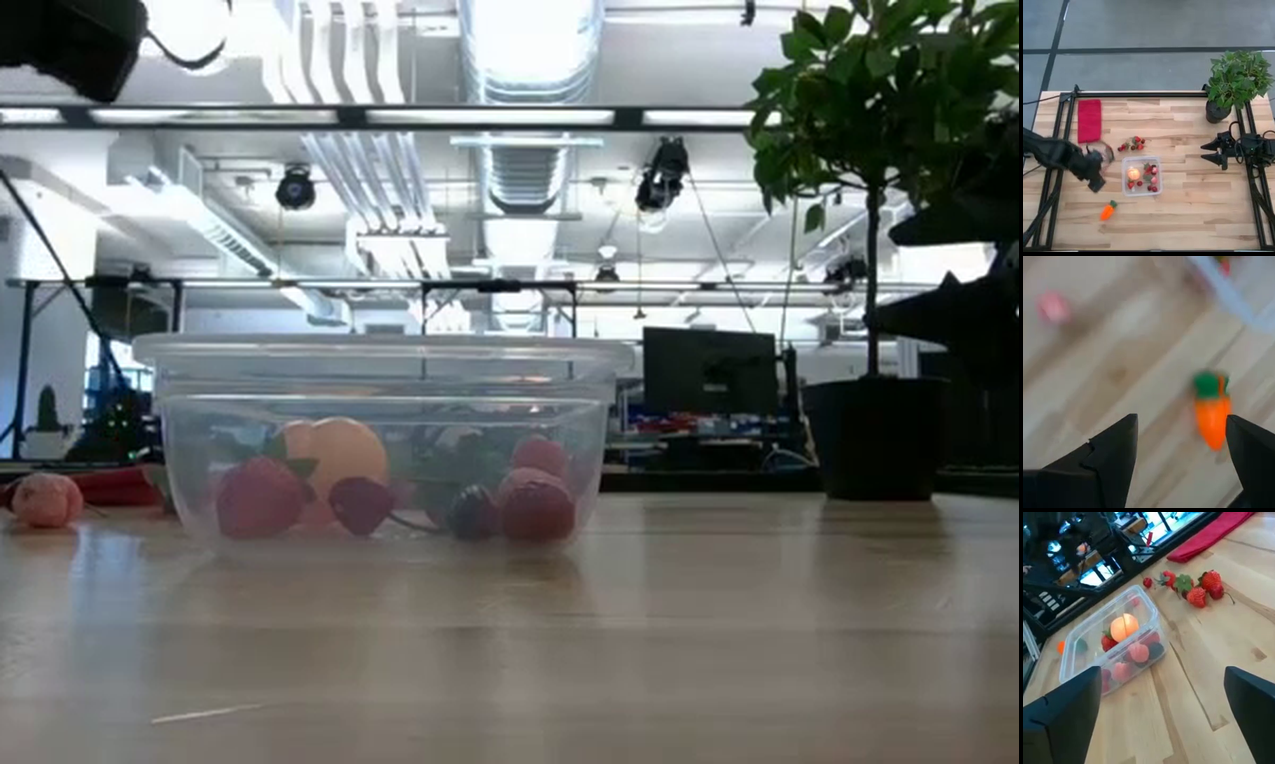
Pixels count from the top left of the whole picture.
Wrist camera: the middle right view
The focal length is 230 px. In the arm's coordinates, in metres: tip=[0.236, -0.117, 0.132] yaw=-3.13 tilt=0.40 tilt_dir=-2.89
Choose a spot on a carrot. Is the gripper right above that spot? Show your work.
Carrot: at (1211, 413)
Spot straight below the gripper: (1122, 372)
Gap right in the picture ≈ 0.090 m
Gap up in the picture ≈ -0.047 m
Picture right, in the arm's axes = (cos(yaw), sin(yaw)) = (cos(-3.13), sin(-3.13)) = (-1.000, -0.012)
Picture up, in the arm's axes = (-sin(yaw), cos(yaw)) = (0.012, -1.000)
Move = gap right × picture right + gap up × picture up = 0.090 × (-1.000, -0.012) + (-0.047) × (0.012, -1.000) = (-0.091, 0.046) m
Target = tip + move = (0.236, -0.117) + (-0.091, 0.046) = (0.145, -0.071) m
Distance to move = √((-0.091)² + 0.046²) = 0.102 m
Lined up (within 0.02 m)? 0.102 ≥ 0.02, so no
